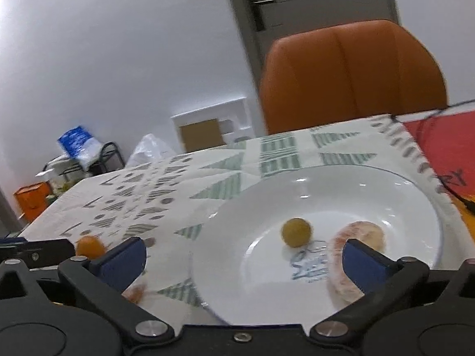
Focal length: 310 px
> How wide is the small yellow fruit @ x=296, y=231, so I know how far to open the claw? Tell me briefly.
To grasp the small yellow fruit @ x=296, y=231, the gripper must open about 0.028 m.
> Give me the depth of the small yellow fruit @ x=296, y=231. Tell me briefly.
The small yellow fruit @ x=296, y=231 lies at roughly 0.269 m from the camera.
